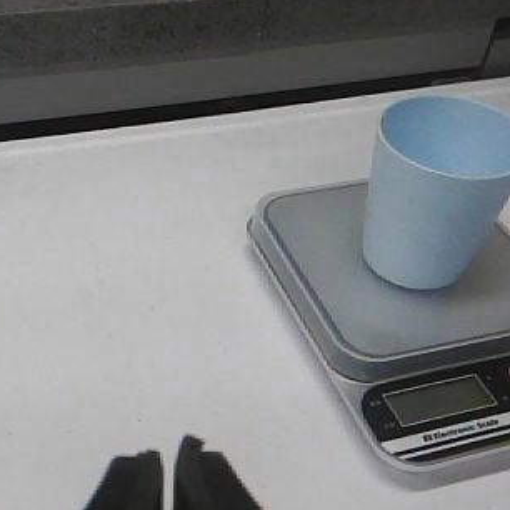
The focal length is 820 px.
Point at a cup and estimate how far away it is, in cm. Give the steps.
Position in the image: (452, 155)
Edges: (423, 289), (464, 98)
Size in pixels = √((464 − 423)² + (289 − 98)²) = 195 px
Actual size ≈ 10.1 cm
Depth = focal length × actual size / size in pixels = 820 × 10.1 / 195 = 42.5 cm
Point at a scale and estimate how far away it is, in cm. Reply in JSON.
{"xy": [477, 367], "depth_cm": 42.9}
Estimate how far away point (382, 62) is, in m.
0.668
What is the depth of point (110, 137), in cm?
61.1
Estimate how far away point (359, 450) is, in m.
0.414
